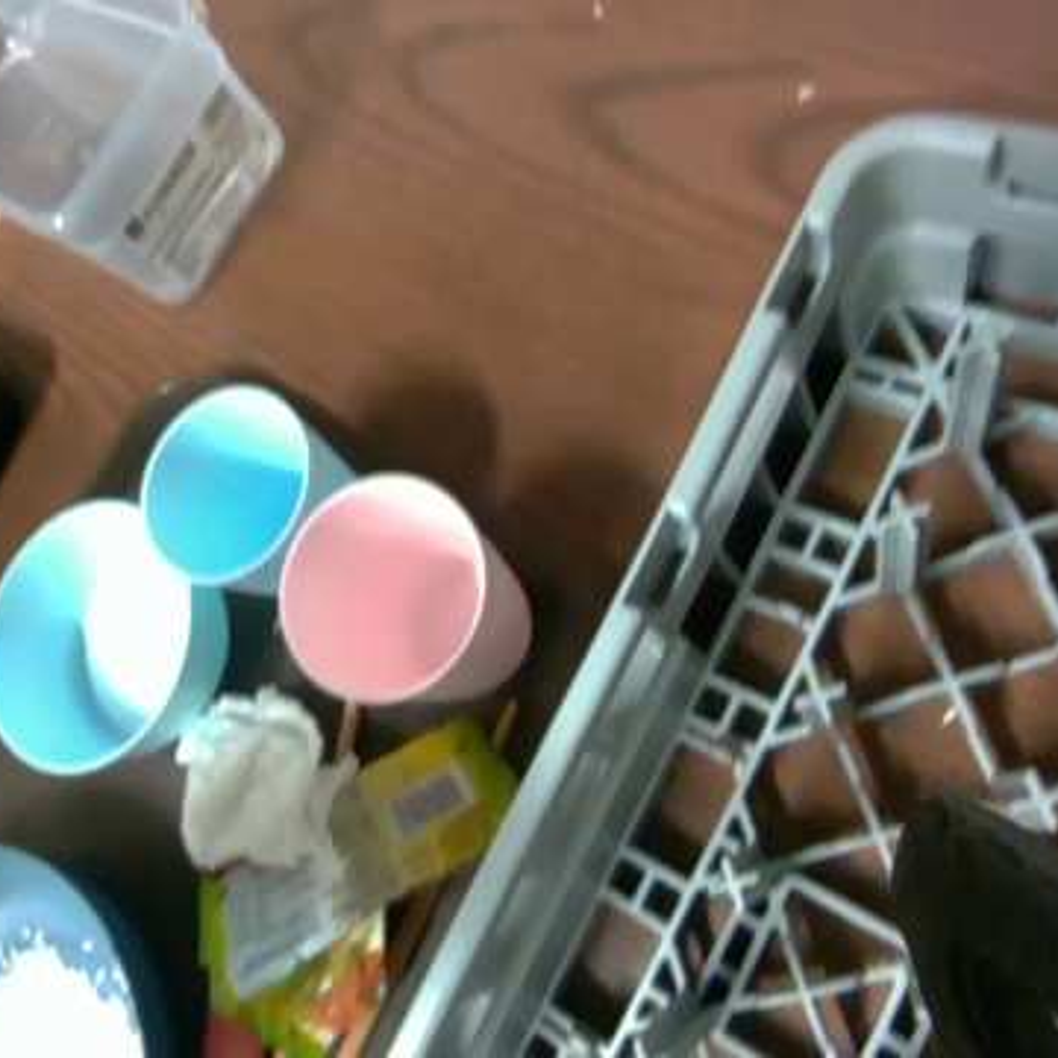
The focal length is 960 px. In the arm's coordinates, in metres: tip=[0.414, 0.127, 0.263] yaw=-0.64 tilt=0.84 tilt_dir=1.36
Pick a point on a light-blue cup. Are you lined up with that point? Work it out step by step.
Light-blue cup: at (245, 471)
Where the gripper would land, going straight down: (744, 850)
Error right in the picture ≈ -0.180 m
Error up in the picture ≈ 0.148 m
Picture right, in the arm's axes = (cos(yaw), sin(yaw)) = (cos(-0.64), sin(-0.64)) = (0.802, -0.597)
Picture up, in the arm's axes = (-sin(yaw), cos(yaw)) = (0.597, 0.802)
Move = error right × picture right + error up × picture up = -0.180 × (0.802, -0.597) + 0.148 × (0.597, 0.802) = (-0.056, 0.226) m
Target = tip + move = (0.414, 0.127) + (-0.056, 0.226) = (0.358, 0.353) m
Length of the move = √((-0.056)² + 0.226²) = 0.233 m
Lined up (within 0.02 m)? 0.233 ≥ 0.02, so no
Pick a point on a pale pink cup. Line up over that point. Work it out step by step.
Pale pink cup: at (404, 592)
Where the gripper would land, going straight down: (744, 850)
Error right in the picture ≈ -0.113 m
Error up in the picture ≈ 0.093 m
Picture right, in the arm's axes = (cos(yaw), sin(yaw)) = (cos(-0.64), sin(-0.64)) = (0.802, -0.597)
Picture up, in the arm's axes = (-sin(yaw), cos(yaw)) = (0.597, 0.802)
Move = error right × picture right + error up × picture up = -0.113 × (0.802, -0.597) + 0.093 × (0.597, 0.802) = (-0.035, 0.142) m
Target = tip + move = (0.414, 0.127) + (-0.035, 0.142) = (0.379, 0.269) m
Length of the move = √((-0.035)² + 0.142²) = 0.146 m
Lined up to begin with (within 0.02 m)? 0.146 ≥ 0.02, so no
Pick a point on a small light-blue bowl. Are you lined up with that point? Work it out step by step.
Small light-blue bowl: at (10, 897)
Where the gripper would land, going straight down: (744, 850)
Error right in the picture ≈ -0.327 m
Error up in the picture ≈ -0.024 m
Picture right, in the arm's axes = (cos(yaw), sin(yaw)) = (cos(-0.64), sin(-0.64)) = (0.802, -0.597)
Picture up, in the arm's axes = (-sin(yaw), cos(yaw)) = (0.597, 0.802)
Move = error right × picture right + error up × picture up = -0.327 × (0.802, -0.597) + (-0.024) × (0.597, 0.802) = (-0.277, 0.176) m
Target = tip + move = (0.414, 0.127) + (-0.277, 0.176) = (0.137, 0.303) m
Length of the move = √((-0.277)² + 0.176²) = 0.328 m
Lined up (within 0.02 m)? 0.328 ≥ 0.02, so no
